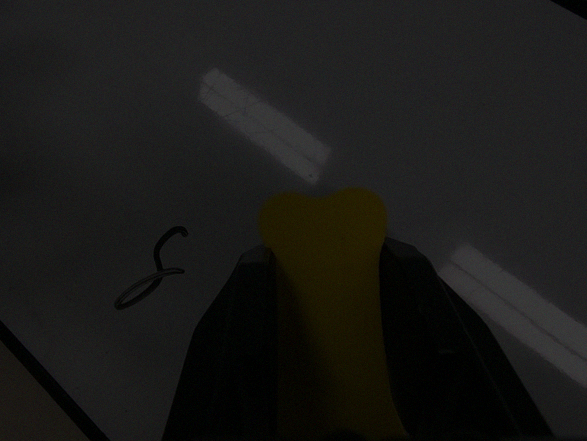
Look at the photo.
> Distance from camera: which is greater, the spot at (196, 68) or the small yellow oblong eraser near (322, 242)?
The spot at (196, 68).
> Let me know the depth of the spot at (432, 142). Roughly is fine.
13 cm.
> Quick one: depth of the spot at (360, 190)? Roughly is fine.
9 cm.
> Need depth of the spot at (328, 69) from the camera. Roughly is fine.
14 cm.
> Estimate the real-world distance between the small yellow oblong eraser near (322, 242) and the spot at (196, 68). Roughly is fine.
10 cm.
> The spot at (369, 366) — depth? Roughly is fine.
8 cm.
